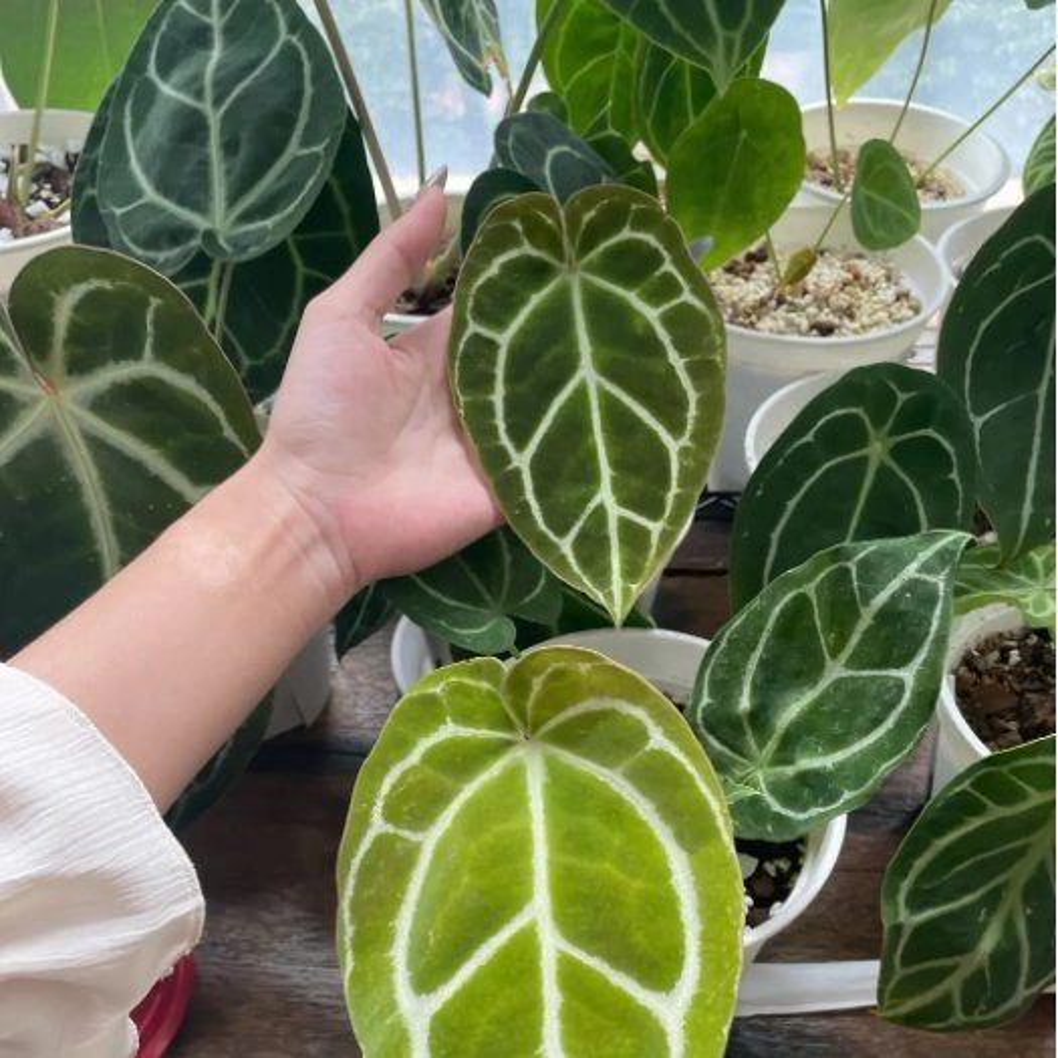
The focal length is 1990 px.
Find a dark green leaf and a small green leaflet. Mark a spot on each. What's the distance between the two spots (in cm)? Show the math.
Dark green leaf: at (974, 897), depth ~ 61.8 cm
Small green leaflet: at (591, 383), depth ~ 60.0 cm
Difference in the image plane ~ 19.8 cm
Depth difference = 61.8 - 60.0 = 1.8 cm
Total distance = sqrt(difference in the image plane**2 + depth difference**2) = sqrt(19.8**2 + 1.8**2) = 19.9 cm
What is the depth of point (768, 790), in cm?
59.0
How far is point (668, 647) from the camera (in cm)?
70.9
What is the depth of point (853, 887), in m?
0.724
